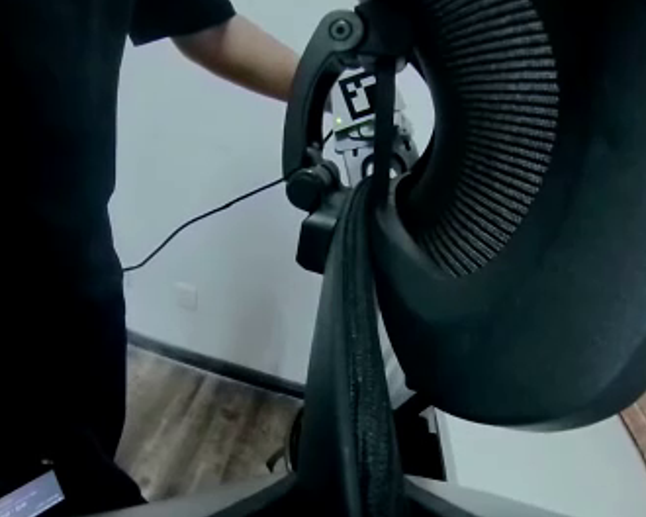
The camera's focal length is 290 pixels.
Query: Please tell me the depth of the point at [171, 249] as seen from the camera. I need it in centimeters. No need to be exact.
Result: 101 cm.
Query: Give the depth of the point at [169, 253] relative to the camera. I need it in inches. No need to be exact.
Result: 40 in.
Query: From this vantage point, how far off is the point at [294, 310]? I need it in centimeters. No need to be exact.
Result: 105 cm.
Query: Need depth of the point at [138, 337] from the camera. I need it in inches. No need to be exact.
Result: 47 in.
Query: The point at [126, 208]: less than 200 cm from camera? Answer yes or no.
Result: Yes.
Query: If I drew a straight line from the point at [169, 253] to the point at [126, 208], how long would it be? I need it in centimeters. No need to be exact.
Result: 22 cm.
